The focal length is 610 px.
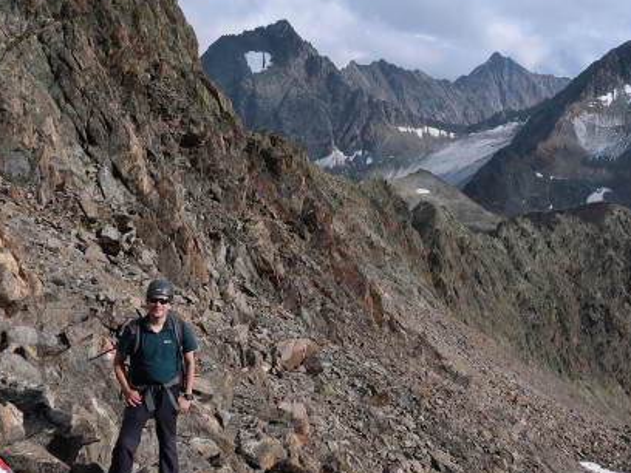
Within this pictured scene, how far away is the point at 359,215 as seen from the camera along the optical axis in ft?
173

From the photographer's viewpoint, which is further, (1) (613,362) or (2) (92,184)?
(1) (613,362)

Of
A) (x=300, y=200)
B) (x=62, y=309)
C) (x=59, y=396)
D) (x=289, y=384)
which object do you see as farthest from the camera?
(x=300, y=200)

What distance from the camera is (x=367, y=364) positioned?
2291 centimetres

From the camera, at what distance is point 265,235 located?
2864 centimetres

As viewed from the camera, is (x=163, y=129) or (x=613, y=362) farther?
(x=613, y=362)

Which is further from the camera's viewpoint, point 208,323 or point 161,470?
point 208,323

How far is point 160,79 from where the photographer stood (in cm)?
2773

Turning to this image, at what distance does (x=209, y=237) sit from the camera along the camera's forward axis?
2505 centimetres

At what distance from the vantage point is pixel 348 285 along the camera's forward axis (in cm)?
3213

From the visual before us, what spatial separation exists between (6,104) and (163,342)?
12.7 m

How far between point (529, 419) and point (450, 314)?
2403cm

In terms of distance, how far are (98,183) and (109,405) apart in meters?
12.0

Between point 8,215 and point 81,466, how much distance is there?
30.6 feet

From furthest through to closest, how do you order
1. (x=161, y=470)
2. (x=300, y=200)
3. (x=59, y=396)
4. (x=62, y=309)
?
1. (x=300, y=200)
2. (x=62, y=309)
3. (x=59, y=396)
4. (x=161, y=470)

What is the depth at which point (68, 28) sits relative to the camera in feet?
74.2

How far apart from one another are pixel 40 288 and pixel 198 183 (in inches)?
604

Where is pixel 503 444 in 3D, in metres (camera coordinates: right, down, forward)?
(6.51, 7.20, 20.48)

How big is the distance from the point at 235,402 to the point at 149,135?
15263 millimetres

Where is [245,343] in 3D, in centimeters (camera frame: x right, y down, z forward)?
(-184, 285, 1618)

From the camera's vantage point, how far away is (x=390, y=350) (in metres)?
28.7

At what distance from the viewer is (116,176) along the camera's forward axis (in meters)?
21.1

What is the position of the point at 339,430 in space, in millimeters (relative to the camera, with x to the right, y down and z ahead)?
(579, 4572, 14210)
